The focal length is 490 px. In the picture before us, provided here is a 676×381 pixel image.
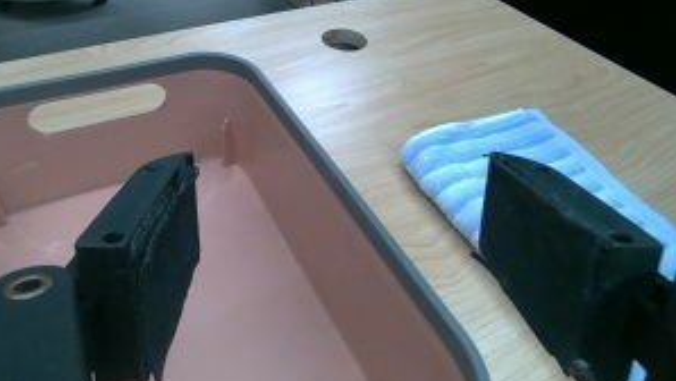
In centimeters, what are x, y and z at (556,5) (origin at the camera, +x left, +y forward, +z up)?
(-51.8, 119.9, 44.2)

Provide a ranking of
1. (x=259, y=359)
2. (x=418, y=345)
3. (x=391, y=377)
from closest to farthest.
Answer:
(x=418, y=345), (x=391, y=377), (x=259, y=359)

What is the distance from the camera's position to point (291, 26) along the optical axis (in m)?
0.535

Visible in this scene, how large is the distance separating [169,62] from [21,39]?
154.7 cm

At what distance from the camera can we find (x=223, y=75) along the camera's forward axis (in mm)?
314

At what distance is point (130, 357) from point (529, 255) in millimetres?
67

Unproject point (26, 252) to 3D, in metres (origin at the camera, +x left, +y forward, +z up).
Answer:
(0.190, 0.285, -0.039)

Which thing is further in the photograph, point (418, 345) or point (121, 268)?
point (418, 345)

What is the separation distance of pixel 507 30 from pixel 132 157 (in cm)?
45.1

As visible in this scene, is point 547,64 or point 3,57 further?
point 3,57

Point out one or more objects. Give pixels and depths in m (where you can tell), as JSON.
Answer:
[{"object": "towel", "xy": [484, 148]}, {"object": "bin", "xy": [375, 250], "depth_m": 0.225}]

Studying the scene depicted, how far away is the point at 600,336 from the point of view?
7.7cm

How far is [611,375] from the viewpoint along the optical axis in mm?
79

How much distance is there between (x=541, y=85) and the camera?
0.501 meters

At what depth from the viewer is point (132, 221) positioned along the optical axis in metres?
0.072

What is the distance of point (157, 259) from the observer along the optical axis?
0.247 feet

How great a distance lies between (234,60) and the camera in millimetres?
307

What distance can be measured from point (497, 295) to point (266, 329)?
0.143 m
